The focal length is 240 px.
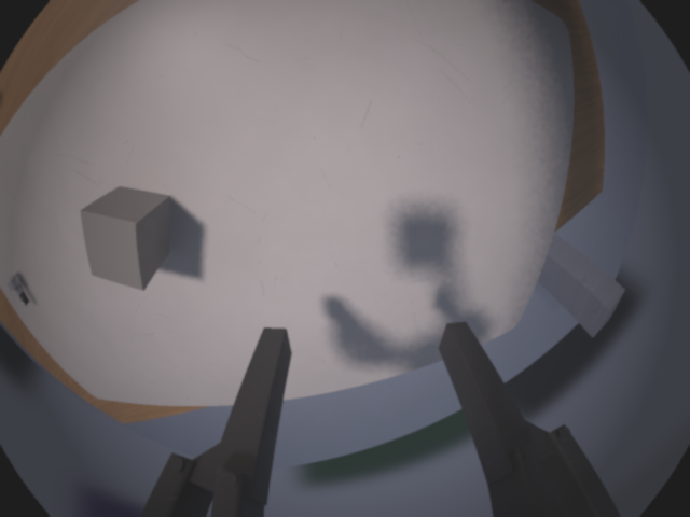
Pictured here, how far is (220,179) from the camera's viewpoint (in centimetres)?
10.4

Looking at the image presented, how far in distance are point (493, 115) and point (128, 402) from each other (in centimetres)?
48.8

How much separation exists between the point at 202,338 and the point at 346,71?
0.636 feet

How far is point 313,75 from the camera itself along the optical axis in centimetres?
8.7

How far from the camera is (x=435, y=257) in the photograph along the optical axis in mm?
156

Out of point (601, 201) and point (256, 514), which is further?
point (601, 201)

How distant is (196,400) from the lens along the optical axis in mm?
204

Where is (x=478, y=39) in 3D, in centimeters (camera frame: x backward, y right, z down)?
(-8.2, 7.4, -12.3)

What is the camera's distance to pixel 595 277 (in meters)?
0.706

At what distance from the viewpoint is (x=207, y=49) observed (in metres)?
0.068

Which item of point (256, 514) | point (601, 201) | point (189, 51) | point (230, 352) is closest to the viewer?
point (256, 514)

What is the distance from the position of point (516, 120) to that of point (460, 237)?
0.091 meters

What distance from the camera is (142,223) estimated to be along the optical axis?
7.7 centimetres

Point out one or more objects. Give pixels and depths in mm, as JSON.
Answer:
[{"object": "block", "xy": [127, 235], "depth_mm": 72}]

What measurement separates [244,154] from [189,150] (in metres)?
0.029

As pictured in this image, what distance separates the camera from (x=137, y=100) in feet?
0.228

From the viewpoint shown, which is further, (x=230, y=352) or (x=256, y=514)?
(x=230, y=352)

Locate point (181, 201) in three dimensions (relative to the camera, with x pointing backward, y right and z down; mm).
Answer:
(-104, -84, -29)
